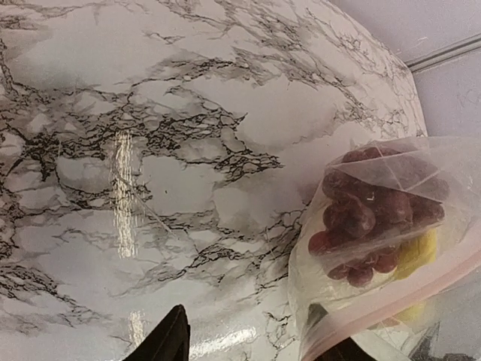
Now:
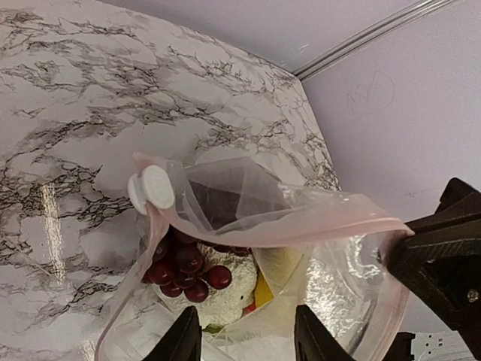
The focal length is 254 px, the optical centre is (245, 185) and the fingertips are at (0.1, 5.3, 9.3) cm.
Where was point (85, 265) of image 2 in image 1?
[214, 225]
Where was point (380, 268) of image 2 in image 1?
out of view
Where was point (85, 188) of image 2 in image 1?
[226, 134]
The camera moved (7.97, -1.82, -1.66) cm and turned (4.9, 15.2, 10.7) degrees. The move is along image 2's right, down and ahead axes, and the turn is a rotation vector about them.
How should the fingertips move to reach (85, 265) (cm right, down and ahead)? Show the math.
In image 1: (214, 225)
Lens distortion: too large to triangulate
Depth by eye ≈ 18.8 cm
Right of the camera ≈ -14.3 cm
Down from the camera ≈ 7.2 cm
Offset = (right, down, depth) − fingertips = (-14.3, 7.2, 18.8) − (0.1, 5.3, 9.3) = (-14.4, 1.9, 9.5) cm
Between the fingers? no
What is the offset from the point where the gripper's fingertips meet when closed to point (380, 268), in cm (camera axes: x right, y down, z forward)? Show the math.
In image 1: out of view, so can't triangulate
Depth by eye ≈ 9.1 cm
Right of the camera ≈ 5.6 cm
Down from the camera ≈ 3.4 cm
Offset = (right, down, depth) − fingertips = (5.6, 3.4, 9.1) − (0.1, 5.3, 9.3) = (5.5, -1.9, -0.2) cm
Between the fingers? no
